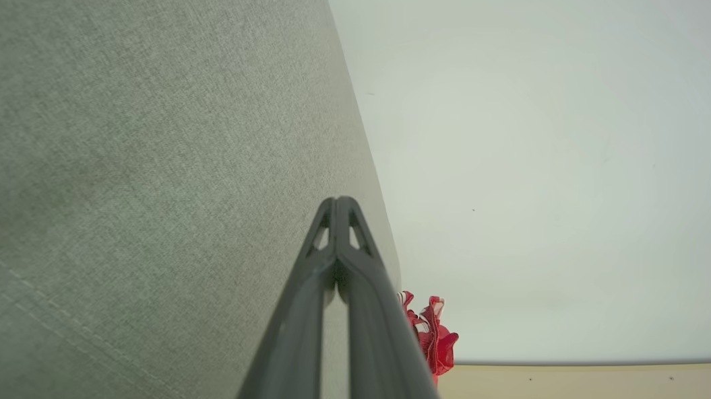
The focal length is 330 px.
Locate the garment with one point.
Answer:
[433, 340]

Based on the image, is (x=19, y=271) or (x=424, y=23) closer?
(x=19, y=271)

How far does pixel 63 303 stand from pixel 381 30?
0.58 meters

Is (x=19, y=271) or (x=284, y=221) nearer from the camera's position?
(x=19, y=271)

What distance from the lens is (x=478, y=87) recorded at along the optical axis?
23.00 inches

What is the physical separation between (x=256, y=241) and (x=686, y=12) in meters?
0.64

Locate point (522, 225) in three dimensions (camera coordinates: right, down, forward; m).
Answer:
(0.353, 0.054, 0.732)

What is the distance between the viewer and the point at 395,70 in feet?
1.95

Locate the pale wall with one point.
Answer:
(540,144)

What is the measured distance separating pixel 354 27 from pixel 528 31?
0.28 meters

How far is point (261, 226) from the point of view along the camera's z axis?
21.8 centimetres

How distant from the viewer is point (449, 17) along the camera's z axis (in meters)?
0.55

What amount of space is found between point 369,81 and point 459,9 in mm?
189

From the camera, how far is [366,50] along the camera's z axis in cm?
58.3

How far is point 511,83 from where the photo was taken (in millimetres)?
562

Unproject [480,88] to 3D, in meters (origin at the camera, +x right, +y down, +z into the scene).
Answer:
(0.218, -0.195, 0.580)

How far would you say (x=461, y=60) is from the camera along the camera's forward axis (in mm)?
575

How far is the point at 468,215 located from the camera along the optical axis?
0.73 metres

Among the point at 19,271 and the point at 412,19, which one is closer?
the point at 19,271
